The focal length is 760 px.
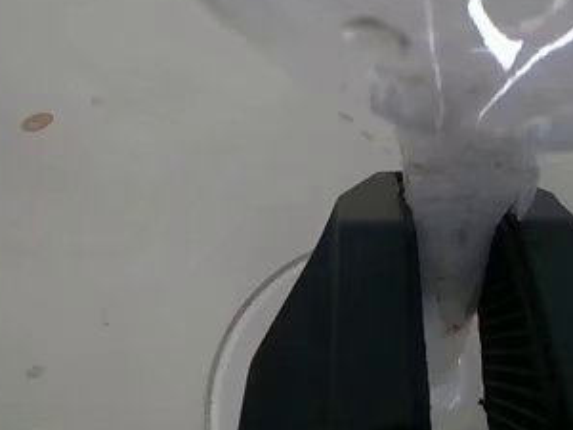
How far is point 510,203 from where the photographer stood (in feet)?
0.253

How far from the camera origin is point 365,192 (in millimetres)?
82

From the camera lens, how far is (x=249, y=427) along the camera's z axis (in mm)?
64

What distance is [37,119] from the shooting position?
167mm

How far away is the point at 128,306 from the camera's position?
0.464ft

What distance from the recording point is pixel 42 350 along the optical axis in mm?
137

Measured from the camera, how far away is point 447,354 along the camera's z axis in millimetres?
90

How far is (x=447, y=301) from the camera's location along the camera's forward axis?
0.083 meters
